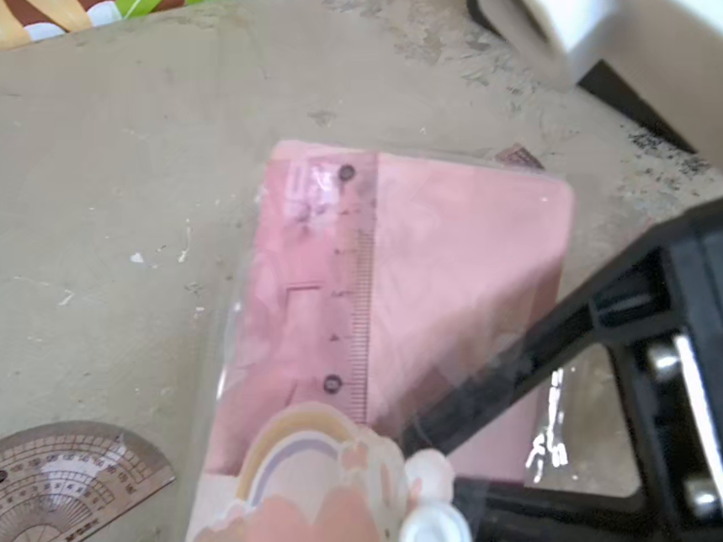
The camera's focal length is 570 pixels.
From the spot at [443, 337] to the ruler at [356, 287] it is 0.9 inches.
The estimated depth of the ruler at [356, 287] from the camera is 5.2 inches.
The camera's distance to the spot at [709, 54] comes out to 4.0 inches.
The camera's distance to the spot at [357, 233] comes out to 5.4 inches.
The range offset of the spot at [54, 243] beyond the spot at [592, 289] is 8.8 inches.
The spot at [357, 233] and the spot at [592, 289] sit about 2.5 inches from each other.
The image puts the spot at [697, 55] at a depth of 4.1 inches.
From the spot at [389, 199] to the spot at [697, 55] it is 2.7 inches.
